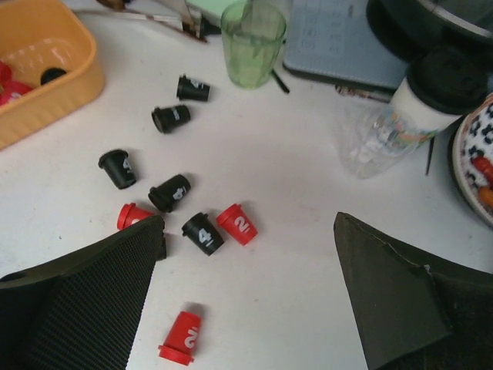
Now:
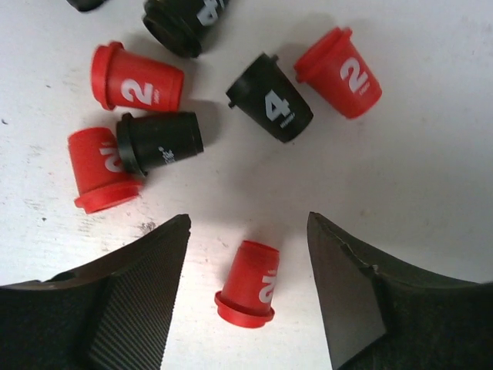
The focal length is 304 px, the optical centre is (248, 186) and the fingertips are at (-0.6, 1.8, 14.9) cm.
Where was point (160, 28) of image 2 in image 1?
[155, 199]
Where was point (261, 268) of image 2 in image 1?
[188, 325]
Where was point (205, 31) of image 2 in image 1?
[175, 202]
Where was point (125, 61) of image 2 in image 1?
[135, 211]
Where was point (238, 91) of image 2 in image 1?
[186, 227]
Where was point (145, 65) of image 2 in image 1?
[144, 214]
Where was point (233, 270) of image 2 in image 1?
[173, 327]
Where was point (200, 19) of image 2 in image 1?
[174, 196]
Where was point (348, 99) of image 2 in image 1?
[240, 235]
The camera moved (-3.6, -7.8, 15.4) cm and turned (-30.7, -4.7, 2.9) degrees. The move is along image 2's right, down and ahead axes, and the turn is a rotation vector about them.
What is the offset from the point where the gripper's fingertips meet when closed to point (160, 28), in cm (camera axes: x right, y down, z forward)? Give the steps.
In image 1: (155, 199)
Lens distortion: small
Without the rotation = (155, 199) rotated by (30.7, 4.7, -2.9) degrees = (169, 29)
Parallax in x = 169 - 160 = 9 px, too small to triangulate
Depth by eye: about 15.1 cm
Right of the camera = (x - centre x) * depth / focal length = (160 - 248) * 15.1 / 304 = -4.4 cm
Down from the camera = (y - centre y) * depth / focal length = (28 - 186) * 15.1 / 304 = -7.8 cm
From the fingertips = (right, down, depth) - fingertips = (-4.4, -7.8, 15.1) - (-0.6, 1.8, 14.9) = (-3.8, -9.6, 0.2) cm
Would the fingertips close on that exact spot? no
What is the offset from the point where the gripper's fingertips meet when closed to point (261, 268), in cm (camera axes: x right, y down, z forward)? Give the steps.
In image 1: (188, 325)
Lens distortion: small
Without the rotation = (188, 325) rotated by (30.7, 4.7, -2.9) degrees = (221, 155)
Parallax in y = 155 - 268 = -113 px
Pixels from centre = 155 - 186 = -31 px
Depth = (focal length * move down - pixels from centre * move ahead) / parallax = (304 * (-7.8) - (-31) * 15.4) / (-113) = (-2371.2 - (-477.4)) / (-113) = -1893.8 / (-113) = 16.8 cm
Right of the camera = (x - centre x) * depth / focal length = (261 - 248) * 16.8 / 304 = 0.7 cm
Down from the camera = (y - centre y) * depth / focal length = (268 - 186) * 16.8 / 304 = 4.5 cm
From the fingertips = (right, down, depth) - fingertips = (0.7, 4.5, 16.8) - (-0.6, 1.8, 14.9) = (1.3, 2.7, 1.9) cm
Would the fingertips close on that exact spot? no
